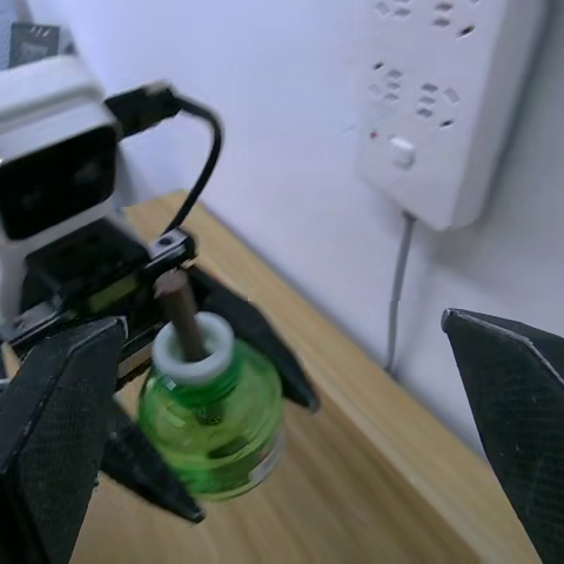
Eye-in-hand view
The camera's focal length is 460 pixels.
**need width of the green bottle
Report lengths in inches. Number only.**
1.6

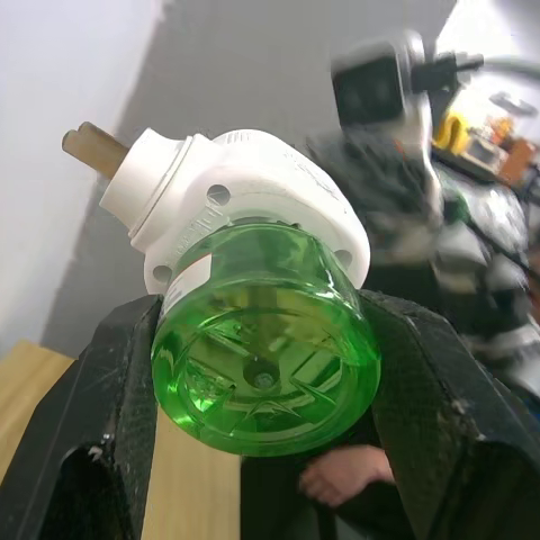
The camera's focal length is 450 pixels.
**need width of the green liquid bottle
Report lengths in inches. Number only.**
1.6

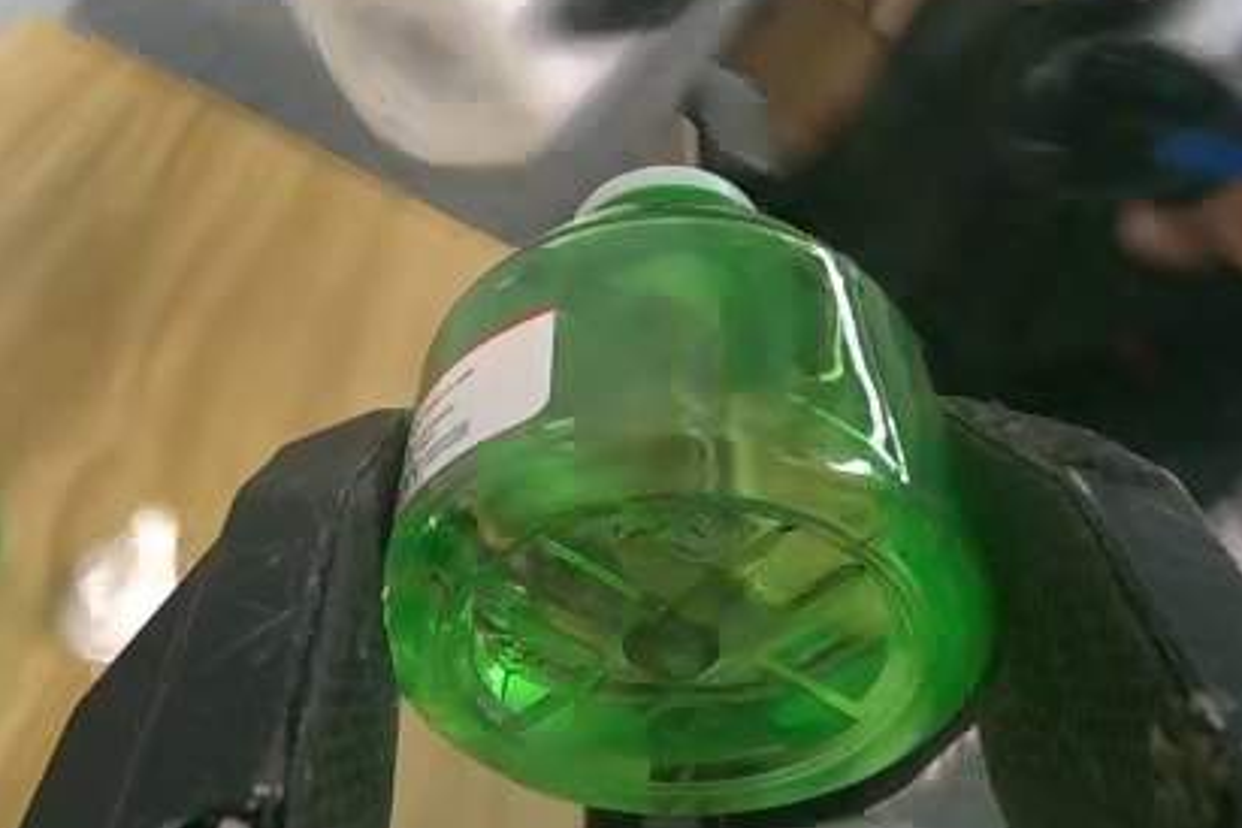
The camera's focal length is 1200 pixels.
**need width of the bottle at (684, 587)
Report lengths in inches. Number only.**
1.6

